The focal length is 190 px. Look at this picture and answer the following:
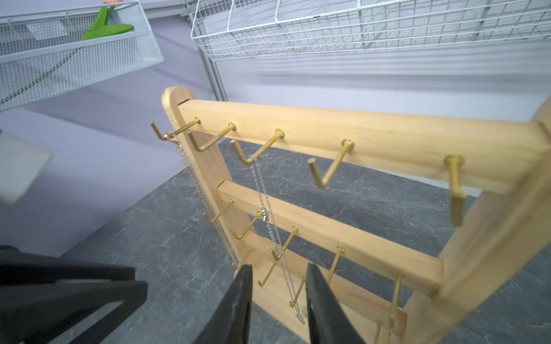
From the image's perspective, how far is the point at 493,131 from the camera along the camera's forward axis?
0.223 ft

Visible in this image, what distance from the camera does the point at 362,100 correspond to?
0.418 meters

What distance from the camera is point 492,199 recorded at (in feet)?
0.279

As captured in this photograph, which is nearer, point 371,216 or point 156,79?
point 371,216

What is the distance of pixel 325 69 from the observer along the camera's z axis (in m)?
0.435

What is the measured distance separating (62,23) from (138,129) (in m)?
0.234

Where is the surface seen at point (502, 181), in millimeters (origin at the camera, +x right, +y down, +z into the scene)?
(83, 5, 71)

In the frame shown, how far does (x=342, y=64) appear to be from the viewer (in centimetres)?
40.8

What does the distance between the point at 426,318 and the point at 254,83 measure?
591 millimetres

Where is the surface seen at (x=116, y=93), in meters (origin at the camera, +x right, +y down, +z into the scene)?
(-0.406, -0.173, 0.487)

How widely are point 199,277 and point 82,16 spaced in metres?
0.533

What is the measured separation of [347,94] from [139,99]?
0.543 meters

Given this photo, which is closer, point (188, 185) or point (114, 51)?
point (114, 51)

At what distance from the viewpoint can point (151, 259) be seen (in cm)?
38.3

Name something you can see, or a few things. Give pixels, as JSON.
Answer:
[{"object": "silver necklace", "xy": [262, 193]}, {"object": "gold necklace", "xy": [201, 190]}]

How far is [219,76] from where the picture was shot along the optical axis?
2.195 feet

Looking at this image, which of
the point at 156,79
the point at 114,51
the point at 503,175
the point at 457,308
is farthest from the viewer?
the point at 156,79

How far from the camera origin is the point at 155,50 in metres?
0.406
